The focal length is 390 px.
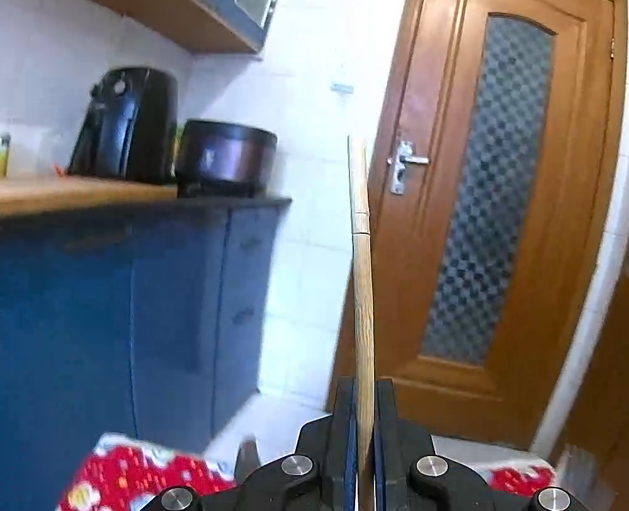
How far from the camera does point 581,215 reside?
1129 mm

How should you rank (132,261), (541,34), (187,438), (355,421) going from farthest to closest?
(541,34) > (187,438) > (132,261) > (355,421)

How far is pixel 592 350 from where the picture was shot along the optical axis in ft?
3.621

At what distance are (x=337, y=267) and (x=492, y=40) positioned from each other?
100.6cm

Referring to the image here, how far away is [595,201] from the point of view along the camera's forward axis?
110.7cm

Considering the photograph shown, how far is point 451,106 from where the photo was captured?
1.189 m

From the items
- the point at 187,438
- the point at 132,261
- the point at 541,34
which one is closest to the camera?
the point at 132,261

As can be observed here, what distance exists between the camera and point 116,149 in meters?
0.787

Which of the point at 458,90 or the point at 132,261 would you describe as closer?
the point at 132,261

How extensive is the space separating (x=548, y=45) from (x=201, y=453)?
1.831 m

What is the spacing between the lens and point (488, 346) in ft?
4.187

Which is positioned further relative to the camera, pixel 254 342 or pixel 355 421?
pixel 254 342

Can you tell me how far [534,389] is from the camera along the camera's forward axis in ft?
4.077

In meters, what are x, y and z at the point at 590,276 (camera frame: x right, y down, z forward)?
(0.983, 0.060, 1.143)

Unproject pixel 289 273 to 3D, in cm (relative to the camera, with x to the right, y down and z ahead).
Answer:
(-9.1, 6.4, 143.3)

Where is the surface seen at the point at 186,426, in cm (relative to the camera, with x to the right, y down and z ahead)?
(-36.8, 45.9, 96.6)

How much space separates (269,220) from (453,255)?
637 mm

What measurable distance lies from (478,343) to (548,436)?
20.28 inches

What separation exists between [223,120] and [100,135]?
0.690 metres

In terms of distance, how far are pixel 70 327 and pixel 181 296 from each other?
347 mm

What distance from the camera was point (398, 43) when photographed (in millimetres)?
1199

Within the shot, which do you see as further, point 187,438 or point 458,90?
point 458,90

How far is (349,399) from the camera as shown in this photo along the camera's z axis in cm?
10.4
